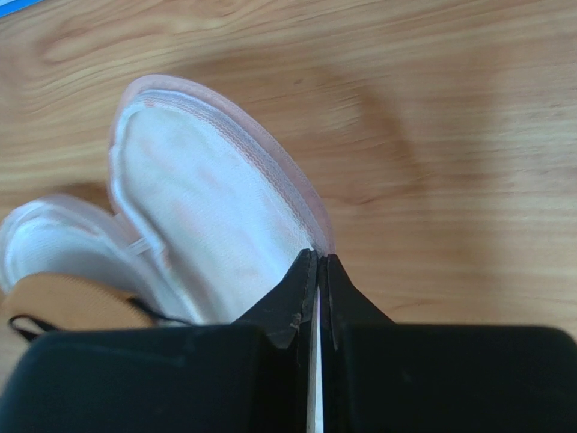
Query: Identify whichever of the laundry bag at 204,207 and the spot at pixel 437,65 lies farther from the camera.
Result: The laundry bag at 204,207.
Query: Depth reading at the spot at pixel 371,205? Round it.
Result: I'd say 20 centimeters.
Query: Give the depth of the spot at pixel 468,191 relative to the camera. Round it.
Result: The depth is 18 centimeters.
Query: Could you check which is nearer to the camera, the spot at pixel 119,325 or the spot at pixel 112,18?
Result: The nearer one is the spot at pixel 112,18.
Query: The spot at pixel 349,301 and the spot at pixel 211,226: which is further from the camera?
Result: The spot at pixel 211,226, I'd say.
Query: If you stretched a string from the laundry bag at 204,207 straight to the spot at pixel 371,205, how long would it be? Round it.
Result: Close to 9 centimeters.
